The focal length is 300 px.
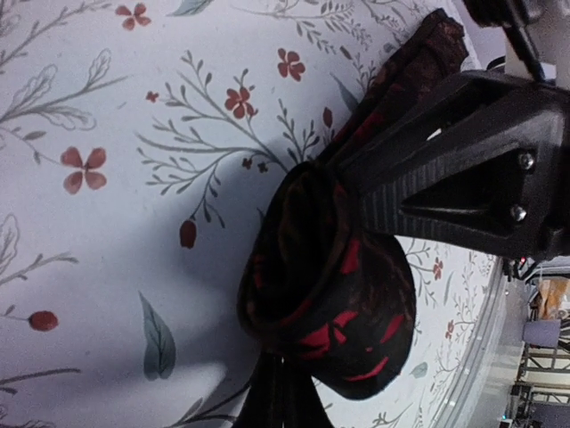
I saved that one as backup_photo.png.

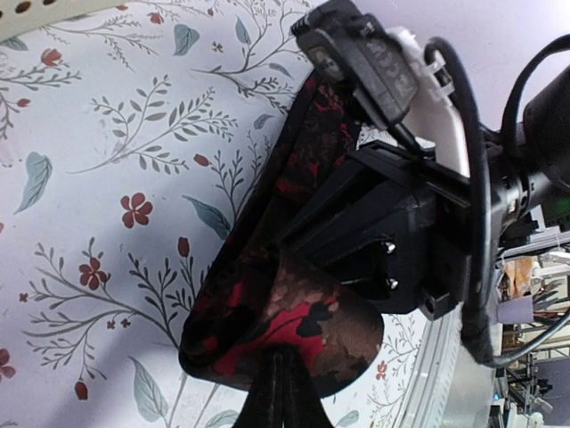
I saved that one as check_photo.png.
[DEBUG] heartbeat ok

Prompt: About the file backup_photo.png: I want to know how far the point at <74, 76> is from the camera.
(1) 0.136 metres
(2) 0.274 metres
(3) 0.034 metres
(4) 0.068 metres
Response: 4

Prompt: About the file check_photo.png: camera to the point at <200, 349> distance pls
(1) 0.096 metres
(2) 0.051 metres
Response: 1

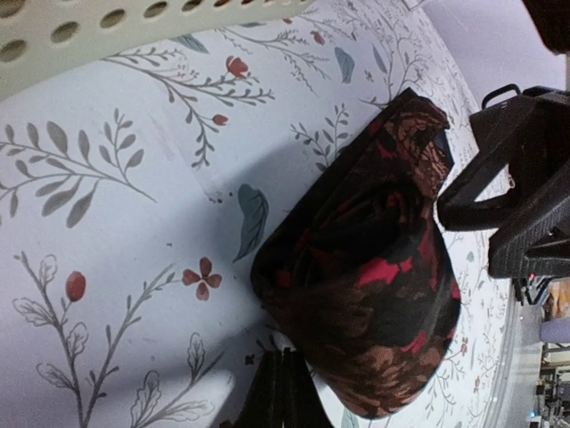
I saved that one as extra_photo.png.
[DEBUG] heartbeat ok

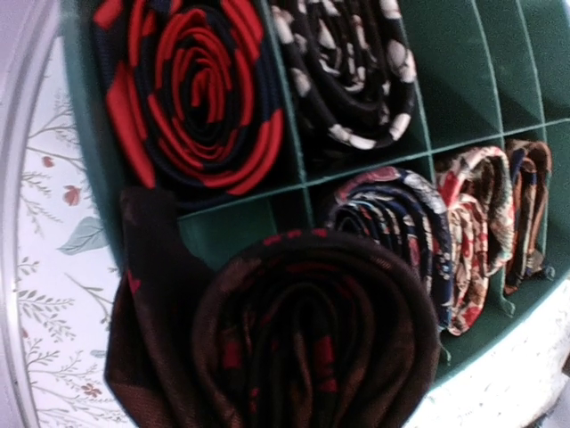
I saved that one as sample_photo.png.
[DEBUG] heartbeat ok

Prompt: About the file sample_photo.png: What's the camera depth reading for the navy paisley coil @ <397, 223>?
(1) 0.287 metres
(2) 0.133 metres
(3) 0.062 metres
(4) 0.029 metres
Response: 2

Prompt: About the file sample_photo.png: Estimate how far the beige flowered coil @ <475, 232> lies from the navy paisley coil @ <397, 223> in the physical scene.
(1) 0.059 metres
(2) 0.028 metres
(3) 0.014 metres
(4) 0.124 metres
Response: 1

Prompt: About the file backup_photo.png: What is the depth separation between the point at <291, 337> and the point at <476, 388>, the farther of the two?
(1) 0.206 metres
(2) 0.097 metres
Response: 1

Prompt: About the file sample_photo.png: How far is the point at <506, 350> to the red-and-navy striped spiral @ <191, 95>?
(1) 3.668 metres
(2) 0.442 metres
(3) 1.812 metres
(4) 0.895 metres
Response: 2

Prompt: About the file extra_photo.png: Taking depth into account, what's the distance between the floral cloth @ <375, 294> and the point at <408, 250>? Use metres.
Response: 0.014 metres

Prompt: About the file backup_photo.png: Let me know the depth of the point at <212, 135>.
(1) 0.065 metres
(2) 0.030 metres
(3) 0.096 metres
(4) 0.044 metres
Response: 3

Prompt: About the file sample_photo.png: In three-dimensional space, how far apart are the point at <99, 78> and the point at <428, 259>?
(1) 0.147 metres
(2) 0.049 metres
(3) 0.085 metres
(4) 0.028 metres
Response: 1

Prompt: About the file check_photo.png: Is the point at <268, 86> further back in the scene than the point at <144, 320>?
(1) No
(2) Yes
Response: 2

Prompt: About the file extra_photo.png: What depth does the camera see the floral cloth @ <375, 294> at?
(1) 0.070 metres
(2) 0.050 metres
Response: 1

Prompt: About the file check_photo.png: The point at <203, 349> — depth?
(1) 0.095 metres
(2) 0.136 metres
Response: 1

